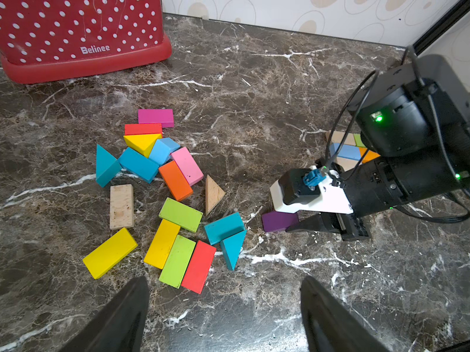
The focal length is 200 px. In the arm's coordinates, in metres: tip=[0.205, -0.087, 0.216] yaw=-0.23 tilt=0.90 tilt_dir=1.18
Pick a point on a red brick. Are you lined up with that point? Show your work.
Red brick: at (198, 266)
Spot straight below the gripper: (194, 275)
Offset right in the picture ≈ 0.006 m
Offset up in the picture ≈ 0.012 m
Picture right, in the arm's axes = (cos(yaw), sin(yaw)) = (cos(-0.23), sin(-0.23)) = (0.974, -0.228)
Picture up, in the arm's axes = (-sin(yaw), cos(yaw)) = (0.228, 0.974)
Move = offset right × picture right + offset up × picture up = 0.006 × (0.974, -0.228) + 0.012 × (0.228, 0.974) = (0.009, 0.010) m
Target = tip + move = (0.205, -0.087) + (0.009, 0.010) = (0.214, -0.077) m
Length of the move = √(0.009² + 0.010²) = 0.013 m
Lined up (within 0.02 m)? 0.013 < 0.02, so yes
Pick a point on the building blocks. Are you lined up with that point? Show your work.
Building blocks: at (176, 179)
Spot straight below the gripper: (194, 275)
Offset right in the picture ≈ -0.035 m
Offset up in the picture ≈ 0.132 m
Picture right, in the arm's axes = (cos(yaw), sin(yaw)) = (cos(-0.23), sin(-0.23)) = (0.974, -0.228)
Picture up, in the arm's axes = (-sin(yaw), cos(yaw)) = (0.228, 0.974)
Move = offset right × picture right + offset up × picture up = -0.035 × (0.974, -0.228) + 0.132 × (0.228, 0.974) = (-0.004, 0.137) m
Target = tip + move = (0.205, -0.087) + (-0.004, 0.137) = (0.201, 0.050) m
Length of the move = √((-0.004)² + 0.137²) = 0.137 m
Lined up (within 0.02 m)? 0.137 ≥ 0.02, so no
